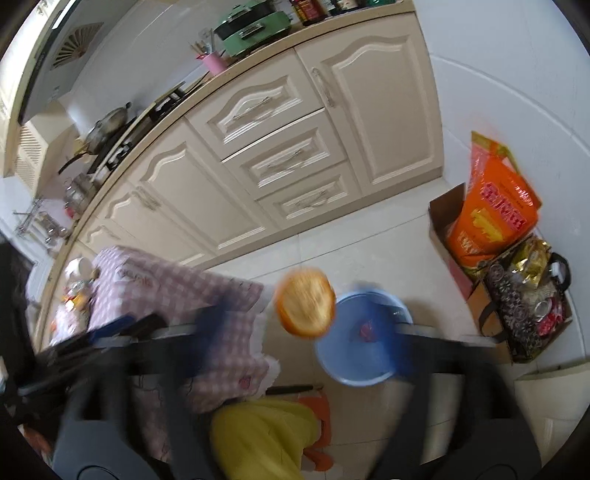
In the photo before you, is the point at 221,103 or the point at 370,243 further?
the point at 370,243

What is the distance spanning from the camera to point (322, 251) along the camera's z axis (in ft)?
3.308

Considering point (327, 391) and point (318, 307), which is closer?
point (318, 307)

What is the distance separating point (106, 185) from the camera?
2.443 feet

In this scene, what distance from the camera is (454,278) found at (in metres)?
0.638

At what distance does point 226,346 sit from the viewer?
13.24 inches

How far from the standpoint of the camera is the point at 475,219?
1.659 ft

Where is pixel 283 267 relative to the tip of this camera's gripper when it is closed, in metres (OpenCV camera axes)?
(-0.060, 0.149, 0.929)

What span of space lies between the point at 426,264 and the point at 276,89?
2.603ft

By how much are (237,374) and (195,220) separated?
32.18 inches

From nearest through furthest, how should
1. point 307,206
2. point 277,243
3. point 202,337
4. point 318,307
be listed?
point 202,337 < point 318,307 < point 307,206 < point 277,243

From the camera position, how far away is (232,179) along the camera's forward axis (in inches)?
32.74

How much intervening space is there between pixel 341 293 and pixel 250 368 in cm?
59.0

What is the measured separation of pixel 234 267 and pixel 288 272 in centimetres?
35.9

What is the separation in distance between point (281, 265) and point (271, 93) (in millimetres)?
748

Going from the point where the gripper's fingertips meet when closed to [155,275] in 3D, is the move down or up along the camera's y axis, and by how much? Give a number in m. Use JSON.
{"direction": "down", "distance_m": 0.047}

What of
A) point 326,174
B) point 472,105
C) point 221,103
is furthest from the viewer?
point 326,174

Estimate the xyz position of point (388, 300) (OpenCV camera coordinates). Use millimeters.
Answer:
(230, 183, 516)

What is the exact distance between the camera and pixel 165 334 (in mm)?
72

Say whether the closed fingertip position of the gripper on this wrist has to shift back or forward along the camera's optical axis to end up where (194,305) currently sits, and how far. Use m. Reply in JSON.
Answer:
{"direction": "forward", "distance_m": 0.194}

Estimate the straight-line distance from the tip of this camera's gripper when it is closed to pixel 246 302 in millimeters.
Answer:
367

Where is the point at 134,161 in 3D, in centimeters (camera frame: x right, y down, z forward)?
(-63.0, -25.8, 69.5)

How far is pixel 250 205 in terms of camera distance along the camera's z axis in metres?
0.944

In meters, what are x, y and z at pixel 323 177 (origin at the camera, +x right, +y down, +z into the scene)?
(0.105, -0.195, 0.865)

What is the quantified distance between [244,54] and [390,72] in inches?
19.26

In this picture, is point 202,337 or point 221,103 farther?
point 221,103

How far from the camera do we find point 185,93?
805mm
